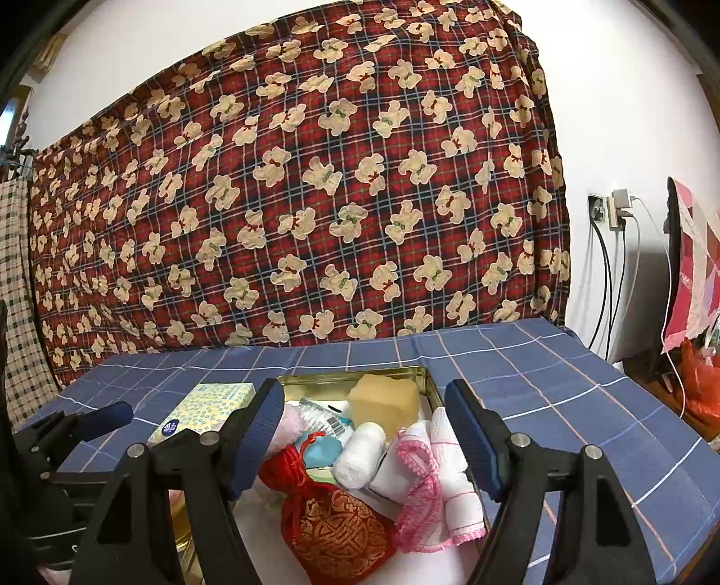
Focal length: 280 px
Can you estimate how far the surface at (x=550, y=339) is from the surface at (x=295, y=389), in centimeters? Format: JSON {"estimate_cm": 45.9}
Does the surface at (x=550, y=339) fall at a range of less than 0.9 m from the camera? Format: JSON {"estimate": true}
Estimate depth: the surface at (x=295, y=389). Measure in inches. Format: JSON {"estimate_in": 13.3}
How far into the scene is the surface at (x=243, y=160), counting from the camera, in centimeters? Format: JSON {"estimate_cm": 43.1}
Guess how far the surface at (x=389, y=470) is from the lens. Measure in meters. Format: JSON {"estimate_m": 0.181}
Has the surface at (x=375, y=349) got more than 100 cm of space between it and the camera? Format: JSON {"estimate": false}
